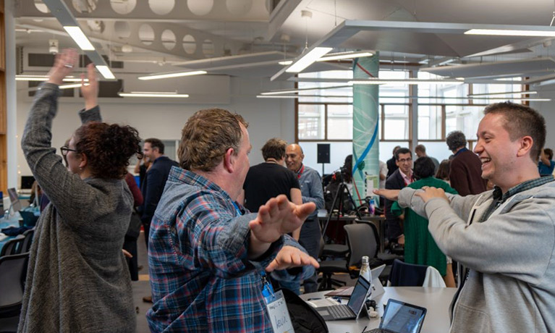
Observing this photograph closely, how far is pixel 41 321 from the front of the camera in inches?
78.0

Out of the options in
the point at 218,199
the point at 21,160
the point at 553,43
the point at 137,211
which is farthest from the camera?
the point at 21,160

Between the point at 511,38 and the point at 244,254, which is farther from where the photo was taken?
the point at 511,38

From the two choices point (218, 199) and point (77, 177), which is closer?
point (218, 199)

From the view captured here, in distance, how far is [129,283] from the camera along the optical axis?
7.48 ft

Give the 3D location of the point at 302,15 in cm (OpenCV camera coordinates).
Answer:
(38, -226, 815)

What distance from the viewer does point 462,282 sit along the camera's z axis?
6.36ft

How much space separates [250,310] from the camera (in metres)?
1.34

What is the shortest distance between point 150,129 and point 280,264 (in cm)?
1545

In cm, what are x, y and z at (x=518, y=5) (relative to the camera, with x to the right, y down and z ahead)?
(321, -214, 724)

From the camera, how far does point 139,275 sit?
725 cm

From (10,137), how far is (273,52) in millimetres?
4916

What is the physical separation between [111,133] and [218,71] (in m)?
10.0

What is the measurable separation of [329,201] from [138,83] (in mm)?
8591

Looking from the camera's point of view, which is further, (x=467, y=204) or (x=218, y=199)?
(x=467, y=204)

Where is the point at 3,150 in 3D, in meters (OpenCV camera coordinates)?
(-4.06, -0.23, 8.05)

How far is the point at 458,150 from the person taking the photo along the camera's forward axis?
20.8 ft

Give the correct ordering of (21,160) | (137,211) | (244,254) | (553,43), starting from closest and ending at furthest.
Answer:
1. (244,254)
2. (137,211)
3. (553,43)
4. (21,160)

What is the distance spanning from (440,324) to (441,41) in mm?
7376

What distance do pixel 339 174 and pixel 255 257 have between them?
805 centimetres

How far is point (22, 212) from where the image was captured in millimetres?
6293

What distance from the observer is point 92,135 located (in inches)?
85.4

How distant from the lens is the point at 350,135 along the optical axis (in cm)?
1794
